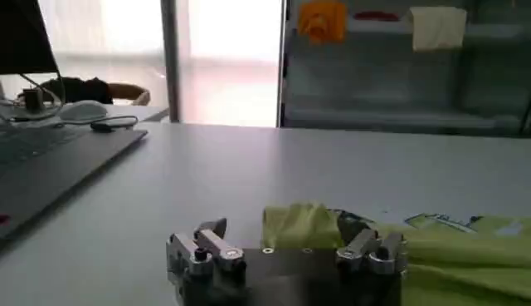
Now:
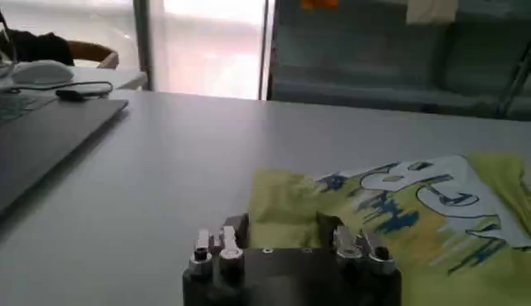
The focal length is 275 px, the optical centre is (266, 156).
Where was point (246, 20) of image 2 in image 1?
[264, 58]
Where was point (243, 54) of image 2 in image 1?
[261, 87]
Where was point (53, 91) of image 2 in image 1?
[89, 125]
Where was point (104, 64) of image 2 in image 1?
[138, 101]
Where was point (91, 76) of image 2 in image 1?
[121, 111]
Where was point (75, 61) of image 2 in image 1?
[113, 99]
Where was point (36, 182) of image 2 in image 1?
[65, 192]
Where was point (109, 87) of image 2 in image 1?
[135, 120]
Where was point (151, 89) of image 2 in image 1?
[178, 120]
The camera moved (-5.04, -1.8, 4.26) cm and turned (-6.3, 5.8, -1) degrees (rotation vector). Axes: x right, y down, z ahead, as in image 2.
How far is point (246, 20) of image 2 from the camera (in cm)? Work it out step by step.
Same point in image 1: (264, 58)
Lens distortion: small
Corrected for the turn = (264, 58) rotated by (6.3, -5.8, 1) degrees = (237, 21)
Parallax in x = 237 - 246 = -9 px, too small to triangulate
Estimated depth ≈ 151.7 cm
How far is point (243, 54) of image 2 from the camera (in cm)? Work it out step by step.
Same point in image 1: (261, 87)
Lens distortion: small
Corrected for the turn = (261, 87) rotated by (6.3, -5.8, 1) degrees = (234, 53)
Parallax in x = 234 - 243 = -9 px, too small to triangulate
Estimated depth ≈ 159.4 cm
